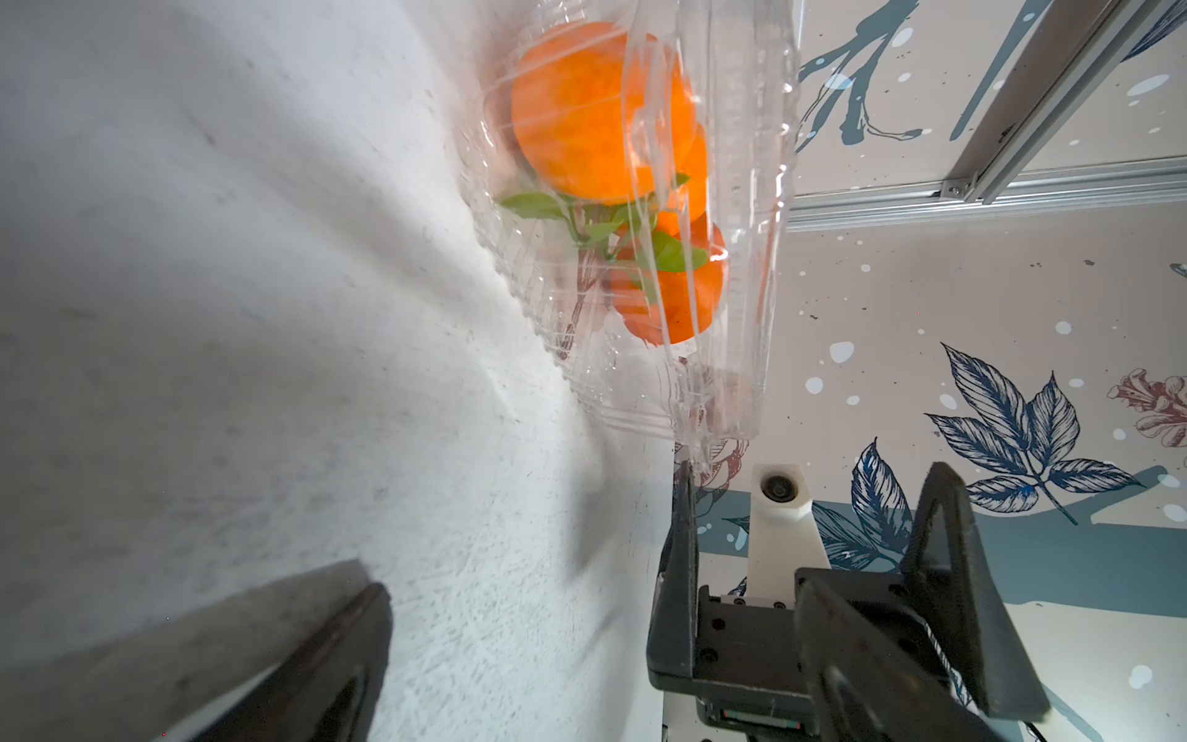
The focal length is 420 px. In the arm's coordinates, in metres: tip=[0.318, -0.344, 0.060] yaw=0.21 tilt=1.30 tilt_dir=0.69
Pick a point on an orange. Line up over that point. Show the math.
Orange: pixel (570, 153)
Going straight down, the gripper lands at: (416, 567)
Error right in the image ~ 0.019 m
Error up in the image ~ 0.105 m
Image right, in the arm's axes = (cos(yaw), sin(yaw)) = (cos(0.21), sin(0.21)) = (0.978, 0.208)
Image up, in the arm's axes = (-sin(yaw), cos(yaw)) = (-0.208, 0.978)
Move = error right * image right + error up * image up = 0.019 * (0.978, 0.208) + 0.105 * (-0.208, 0.978) = (-0.003, 0.107) m
Goal = tip + move = (0.318, -0.344) + (-0.003, 0.107) = (0.315, -0.237) m
Distance to move = sqrt((-0.003)**2 + 0.107**2) = 0.107 m
Lined up already (within 0.02 m)? 0.107 >= 0.02, so no
